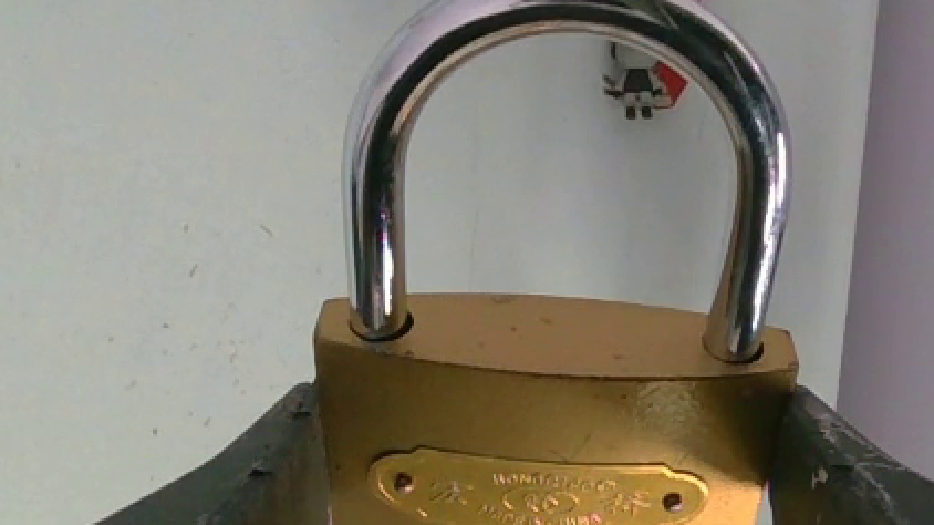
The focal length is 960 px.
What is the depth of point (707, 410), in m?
0.131
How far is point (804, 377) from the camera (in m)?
0.771
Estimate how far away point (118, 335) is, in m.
0.365
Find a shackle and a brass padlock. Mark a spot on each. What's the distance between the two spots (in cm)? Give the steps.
Shackle: at (600, 1), depth ≈ 10.4 cm
Brass padlock: at (547, 426), depth ≈ 13.0 cm
Offset across the image ≈ 5.0 cm
Depth offset = 13.0 - 10.4 = 2.6 cm
Straight-line distance = √(offset across the image² + depth offset²) = √(5.0² + 2.6²) = 5.6 cm
